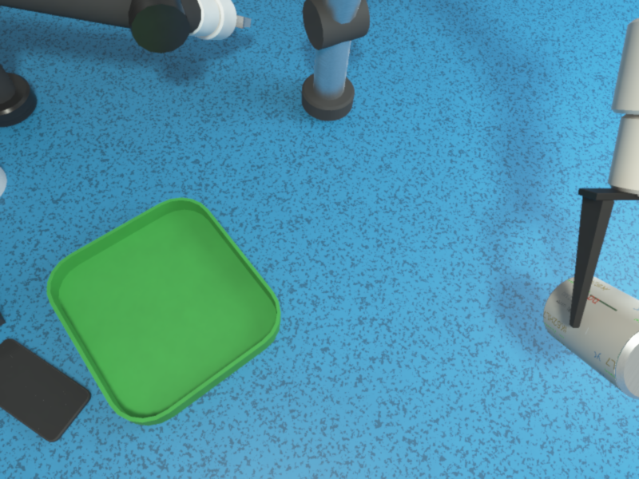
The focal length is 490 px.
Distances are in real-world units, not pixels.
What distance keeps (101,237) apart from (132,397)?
9.00 inches

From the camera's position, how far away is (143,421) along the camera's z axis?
59.2 cm

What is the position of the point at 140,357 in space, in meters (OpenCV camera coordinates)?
(-0.239, 0.157, 0.655)

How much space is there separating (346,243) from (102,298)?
36.0cm

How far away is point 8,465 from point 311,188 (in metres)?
0.547

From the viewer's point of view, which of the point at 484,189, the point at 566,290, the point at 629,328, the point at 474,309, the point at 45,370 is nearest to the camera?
the point at 629,328

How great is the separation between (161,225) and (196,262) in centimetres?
8.5

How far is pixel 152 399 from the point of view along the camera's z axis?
63.1 cm

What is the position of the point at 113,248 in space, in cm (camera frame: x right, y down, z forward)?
(-30.5, 1.4, 72.5)

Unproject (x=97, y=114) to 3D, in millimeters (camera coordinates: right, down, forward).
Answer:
(-380, -214, 843)

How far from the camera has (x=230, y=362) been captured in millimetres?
658

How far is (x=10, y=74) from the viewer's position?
0.827 m

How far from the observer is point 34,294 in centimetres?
68.8

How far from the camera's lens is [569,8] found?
105.3 centimetres

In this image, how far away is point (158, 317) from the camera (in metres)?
0.681

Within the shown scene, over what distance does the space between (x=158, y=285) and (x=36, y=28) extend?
60.1cm

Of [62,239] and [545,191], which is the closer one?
[62,239]

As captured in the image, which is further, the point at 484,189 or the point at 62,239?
the point at 484,189

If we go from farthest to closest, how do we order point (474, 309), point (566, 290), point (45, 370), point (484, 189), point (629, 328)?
point (484, 189) → point (474, 309) → point (45, 370) → point (566, 290) → point (629, 328)

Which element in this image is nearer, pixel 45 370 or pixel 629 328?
pixel 629 328

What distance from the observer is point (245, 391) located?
0.645 m

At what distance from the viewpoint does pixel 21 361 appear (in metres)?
0.638

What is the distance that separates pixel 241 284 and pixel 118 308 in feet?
0.564
